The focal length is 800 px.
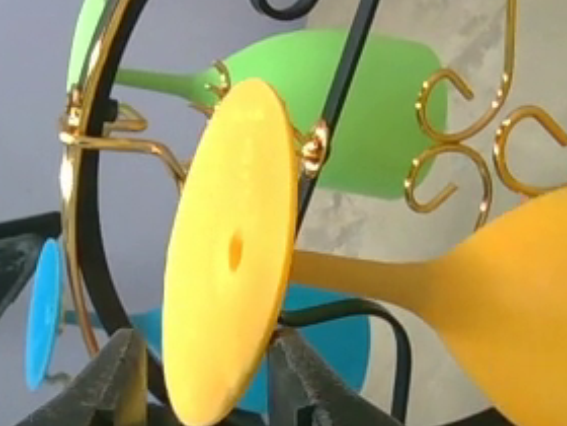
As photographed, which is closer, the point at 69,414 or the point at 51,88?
the point at 69,414

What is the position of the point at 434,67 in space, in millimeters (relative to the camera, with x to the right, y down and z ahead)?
(70, -68, 386)

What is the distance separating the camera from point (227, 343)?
0.507 ft

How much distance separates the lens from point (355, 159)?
1.255 ft

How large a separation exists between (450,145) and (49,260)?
0.199 m

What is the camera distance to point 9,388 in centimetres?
90.8

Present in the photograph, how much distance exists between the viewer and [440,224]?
557 mm

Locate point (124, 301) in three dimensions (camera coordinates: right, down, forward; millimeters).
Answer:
(-185, 102, 909)

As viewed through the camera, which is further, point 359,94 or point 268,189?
point 359,94

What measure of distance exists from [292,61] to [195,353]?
0.222 meters

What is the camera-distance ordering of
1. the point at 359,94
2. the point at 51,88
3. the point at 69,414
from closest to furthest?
the point at 69,414, the point at 359,94, the point at 51,88

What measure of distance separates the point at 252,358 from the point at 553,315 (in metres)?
0.074

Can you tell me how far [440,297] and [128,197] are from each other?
27.96 inches

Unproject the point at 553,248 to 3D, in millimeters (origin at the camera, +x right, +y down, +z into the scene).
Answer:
(61, 8, 187)

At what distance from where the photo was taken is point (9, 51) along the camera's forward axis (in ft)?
2.513

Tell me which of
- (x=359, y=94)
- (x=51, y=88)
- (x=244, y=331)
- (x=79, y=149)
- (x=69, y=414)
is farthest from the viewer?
(x=51, y=88)

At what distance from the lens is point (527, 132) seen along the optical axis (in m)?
0.498

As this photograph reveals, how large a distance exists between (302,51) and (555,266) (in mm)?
213

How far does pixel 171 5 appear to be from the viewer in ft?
2.649

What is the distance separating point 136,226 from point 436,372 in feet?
1.470

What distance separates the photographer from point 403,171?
38.8cm

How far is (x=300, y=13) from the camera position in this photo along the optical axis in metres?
0.269

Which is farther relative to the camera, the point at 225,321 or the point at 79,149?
the point at 79,149
